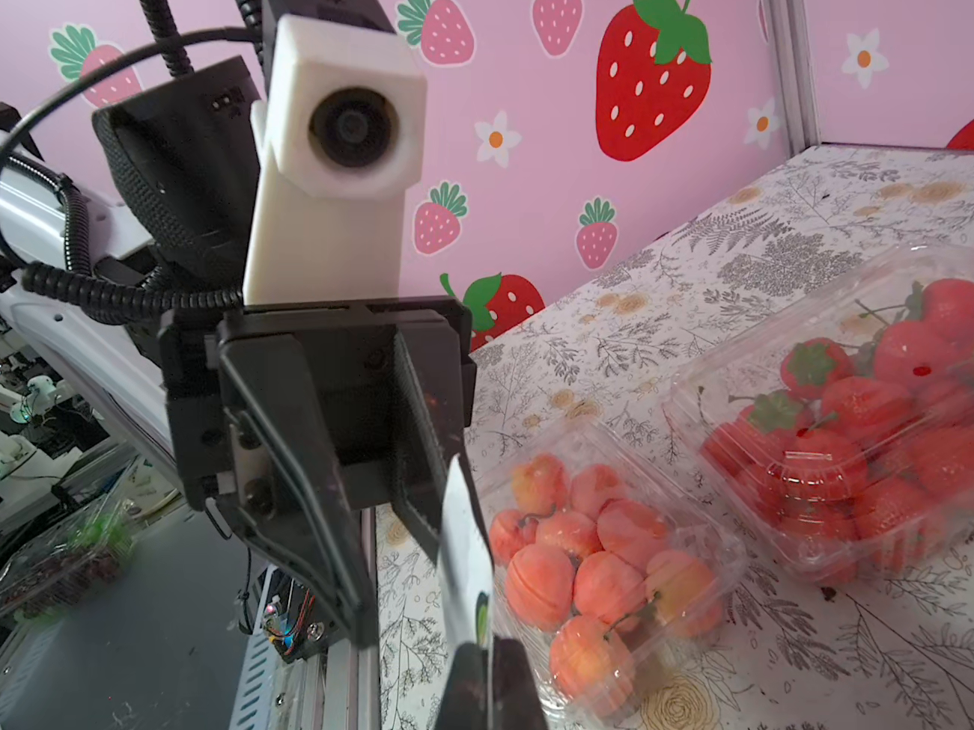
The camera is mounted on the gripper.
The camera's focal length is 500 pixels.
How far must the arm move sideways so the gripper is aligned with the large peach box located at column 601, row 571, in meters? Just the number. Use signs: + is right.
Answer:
+0.068
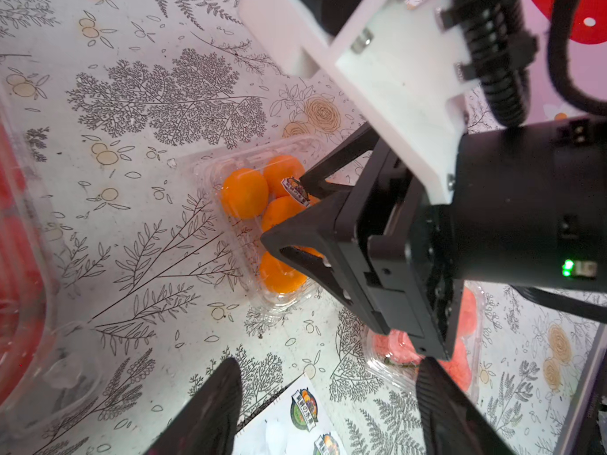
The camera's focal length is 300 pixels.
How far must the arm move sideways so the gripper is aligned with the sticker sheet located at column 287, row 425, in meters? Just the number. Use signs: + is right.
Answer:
-0.028
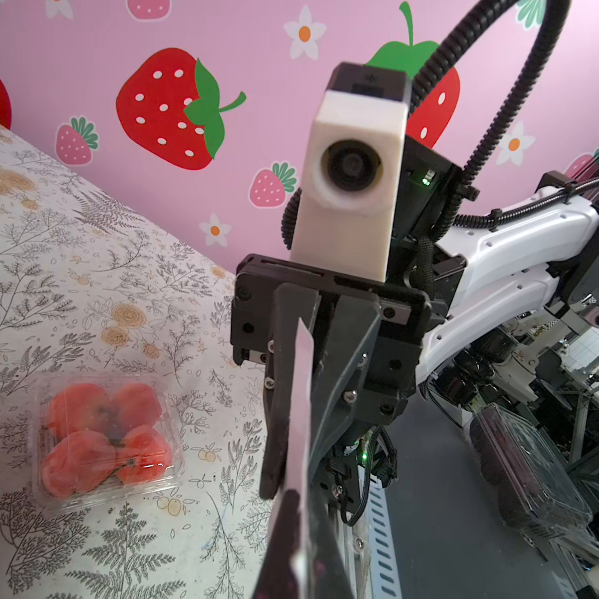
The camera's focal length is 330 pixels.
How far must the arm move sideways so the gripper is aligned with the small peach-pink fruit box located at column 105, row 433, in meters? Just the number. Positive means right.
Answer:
-0.147
